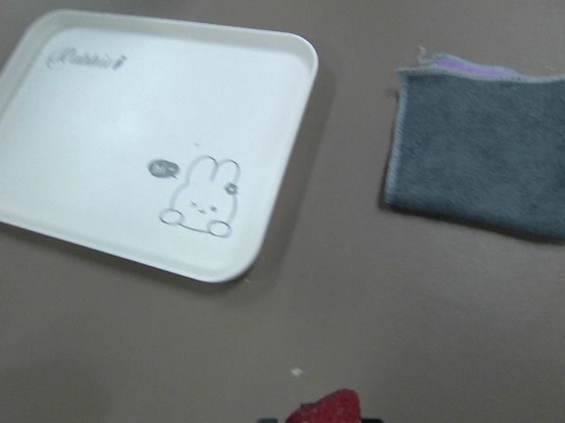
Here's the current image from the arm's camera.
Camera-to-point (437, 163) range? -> about 29.6 centimetres
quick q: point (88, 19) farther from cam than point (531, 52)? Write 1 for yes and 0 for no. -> 1
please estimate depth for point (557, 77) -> about 30.3 centimetres
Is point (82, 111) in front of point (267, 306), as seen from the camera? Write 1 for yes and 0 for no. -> 0
